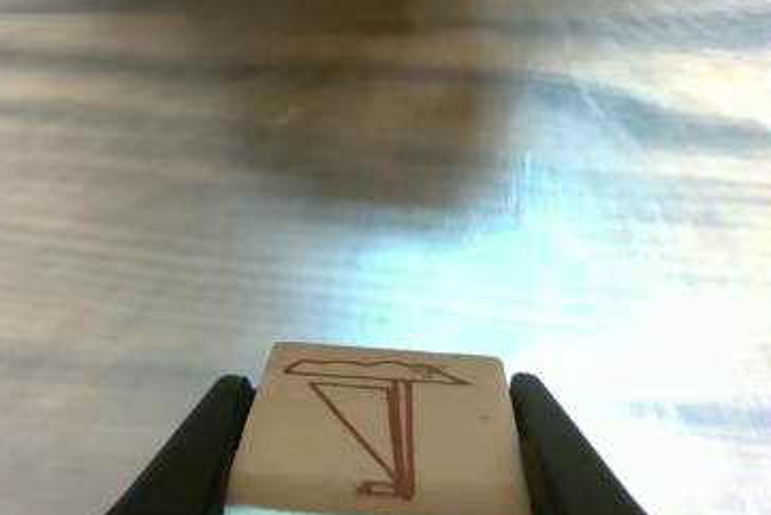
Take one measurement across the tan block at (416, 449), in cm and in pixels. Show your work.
Actual span ≈ 3.0 cm
Edge pixels: (240, 449), (517, 449)
Apparent span = 517 − 240 = 277 px
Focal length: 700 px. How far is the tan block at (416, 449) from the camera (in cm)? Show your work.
Depth = focal length × actual span ÷ apparent span = 700 × 3.0 ÷ 277 = 7.6 cm
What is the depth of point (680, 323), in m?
0.119
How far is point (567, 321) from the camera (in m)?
0.121
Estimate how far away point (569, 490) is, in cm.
6.4
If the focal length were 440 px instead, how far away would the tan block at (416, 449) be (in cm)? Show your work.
Depth = focal length × actual span ÷ apparent span = 440 × 3.0 ÷ 277 = 4.8 cm
